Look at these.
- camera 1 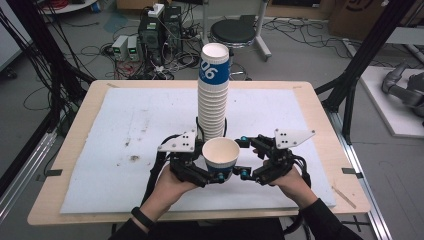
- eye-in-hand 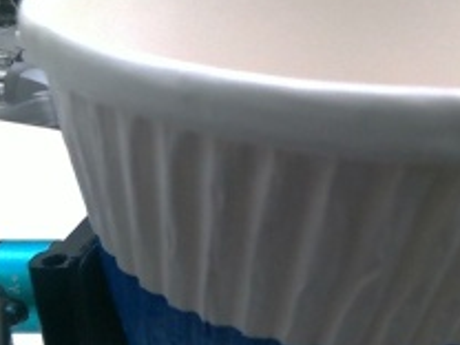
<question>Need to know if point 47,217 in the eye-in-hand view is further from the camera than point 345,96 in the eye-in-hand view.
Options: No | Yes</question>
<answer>Yes</answer>
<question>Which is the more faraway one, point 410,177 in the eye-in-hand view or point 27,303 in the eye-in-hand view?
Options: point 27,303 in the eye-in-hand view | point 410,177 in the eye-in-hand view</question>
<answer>point 27,303 in the eye-in-hand view</answer>
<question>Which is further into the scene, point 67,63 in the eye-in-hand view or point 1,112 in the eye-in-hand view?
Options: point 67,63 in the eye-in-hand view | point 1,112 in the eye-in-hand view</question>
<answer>point 1,112 in the eye-in-hand view</answer>
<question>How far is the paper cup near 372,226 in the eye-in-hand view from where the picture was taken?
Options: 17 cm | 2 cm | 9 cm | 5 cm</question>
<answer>5 cm</answer>
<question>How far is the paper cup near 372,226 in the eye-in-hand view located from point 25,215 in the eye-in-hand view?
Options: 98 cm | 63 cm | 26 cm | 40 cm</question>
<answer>40 cm</answer>
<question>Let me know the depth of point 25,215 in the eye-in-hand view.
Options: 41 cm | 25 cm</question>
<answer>41 cm</answer>
